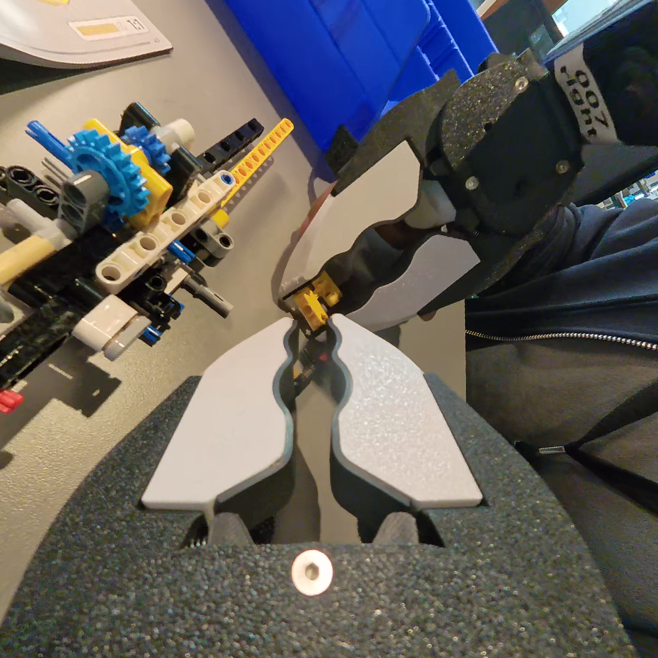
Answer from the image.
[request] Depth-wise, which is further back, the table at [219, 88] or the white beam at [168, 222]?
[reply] table
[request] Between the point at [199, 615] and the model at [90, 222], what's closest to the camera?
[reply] point at [199, 615]
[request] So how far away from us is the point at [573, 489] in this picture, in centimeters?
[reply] 21.6
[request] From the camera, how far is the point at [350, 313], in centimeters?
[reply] 17.4
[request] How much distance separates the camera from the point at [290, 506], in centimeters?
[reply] 14.3
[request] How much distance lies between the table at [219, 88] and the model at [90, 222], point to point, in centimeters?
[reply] 17.6
